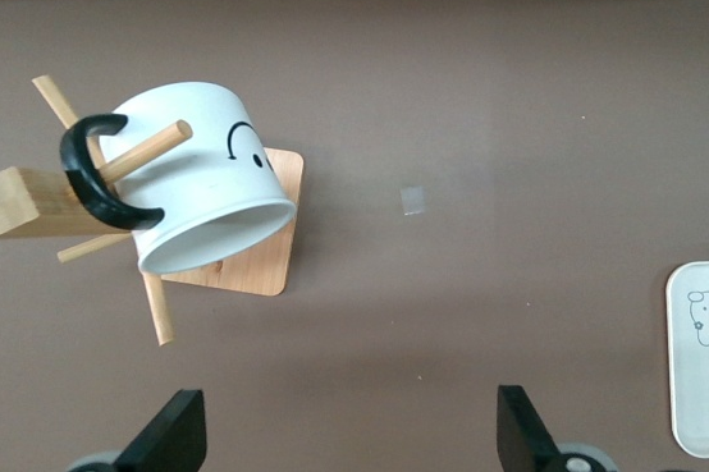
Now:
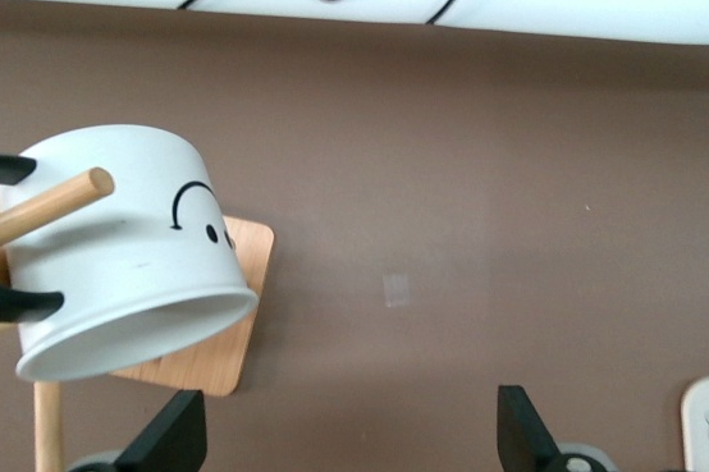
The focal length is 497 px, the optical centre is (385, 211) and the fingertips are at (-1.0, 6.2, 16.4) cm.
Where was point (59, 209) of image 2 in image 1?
[158, 150]
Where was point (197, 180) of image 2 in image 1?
[242, 120]
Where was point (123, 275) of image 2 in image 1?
[201, 194]
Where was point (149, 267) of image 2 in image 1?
[217, 187]
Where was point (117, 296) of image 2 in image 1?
[199, 208]
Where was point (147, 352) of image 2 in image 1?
[220, 253]
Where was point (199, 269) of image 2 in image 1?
[252, 186]
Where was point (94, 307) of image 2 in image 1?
[184, 217]
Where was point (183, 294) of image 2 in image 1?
[244, 205]
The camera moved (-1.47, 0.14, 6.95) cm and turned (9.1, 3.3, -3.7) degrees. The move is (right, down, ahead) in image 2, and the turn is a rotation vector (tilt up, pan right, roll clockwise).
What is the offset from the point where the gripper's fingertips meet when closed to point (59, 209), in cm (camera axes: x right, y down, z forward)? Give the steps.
Match in image 1: (158, 150)
Lens distortion: small
Corrected for the turn = (158, 150) rotated by (-9.1, -3.3, 3.7) degrees = (127, 213)
Disparity in x = 127 - 59 = 68 px
Pixels from centre = 127 - 385 = -258 px
Depth = (focal length × move right - pixels from centre × move ahead) / disparity = (497 × (-1.47) - (-258) × 6.95) / 68 = (-730.59 - (-1793.1)) / 68 = 1062.51 / 68 = 15.6 cm
Right of the camera ≈ -10.4 cm
Down from the camera ≈ -0.1 cm
Offset = (right, down, depth) - fingertips = (-10.4, -0.1, 15.6) - (-1.0, 6.2, 16.4) = (-9.4, -6.3, -0.8) cm
Between the fingers? no
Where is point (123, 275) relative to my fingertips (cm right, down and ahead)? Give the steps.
Match in image 1: (201, 194)
Lens distortion: small
Corrected for the turn = (201, 194) rotated by (-9.1, -3.3, 3.7) degrees = (166, 261)
Disparity in x = 166 - 123 = 43 px
Pixels from centre = 166 - 385 = -219 px
Depth = (focal length × move right - pixels from centre × move ahead) / disparity = (497 × (-1.47) - (-219) × 6.95) / 43 = (-730.59 - (-1522.05)) / 43 = 791.46 / 43 = 18.4 cm
Right of the camera = (x - centre x) × depth / focal length = (123 - 385) × 18.4 / 497 = -9.7 cm
Down from the camera = (y - centre y) × depth / focal length = (275 - 211) × 18.4 / 497 = 2.4 cm
Offset = (right, down, depth) - fingertips = (-9.7, 2.4, 18.4) - (-1.0, 6.2, 16.4) = (-8.7, -3.8, 2.0) cm
Between the fingers? no
